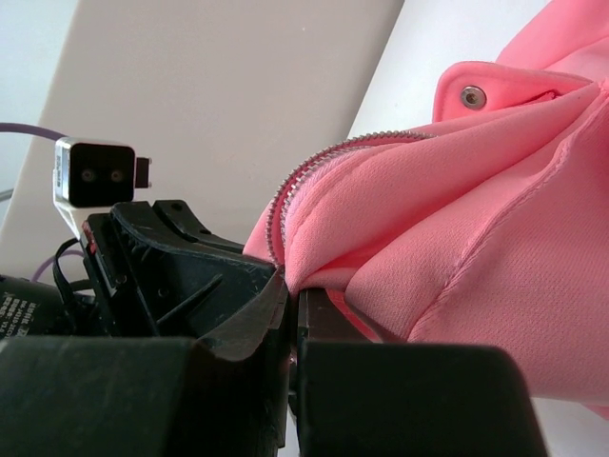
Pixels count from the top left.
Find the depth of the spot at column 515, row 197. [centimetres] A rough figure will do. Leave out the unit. 11
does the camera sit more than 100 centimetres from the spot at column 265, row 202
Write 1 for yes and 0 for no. 0
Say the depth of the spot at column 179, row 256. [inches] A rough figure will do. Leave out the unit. 8
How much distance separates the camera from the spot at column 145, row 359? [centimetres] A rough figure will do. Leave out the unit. 3
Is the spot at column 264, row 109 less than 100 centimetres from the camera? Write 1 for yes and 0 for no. 1
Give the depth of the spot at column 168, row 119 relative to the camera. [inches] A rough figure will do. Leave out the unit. 28
